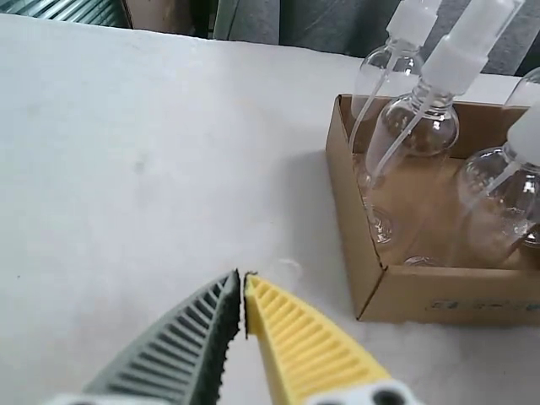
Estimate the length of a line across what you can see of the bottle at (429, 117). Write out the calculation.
Physical size ≈ 3.6 cm
Endpoints: (392, 100), (458, 130)
Size in pixels = sqrt((458 - 392)^2 + (130 - 100)^2) = 72 px
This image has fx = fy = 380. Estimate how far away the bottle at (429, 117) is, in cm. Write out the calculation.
Distance = focal length * physical size / size in pixels = 380 * 3.6 / 72 = 19.0 cm
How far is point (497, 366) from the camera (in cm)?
19.5
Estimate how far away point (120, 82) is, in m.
0.35
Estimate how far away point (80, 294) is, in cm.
20.7
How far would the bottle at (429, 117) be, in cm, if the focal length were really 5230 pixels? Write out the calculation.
Distance = focal length * physical size / size in pixels = 5230 * 3.6 / 72 = 261.5 cm
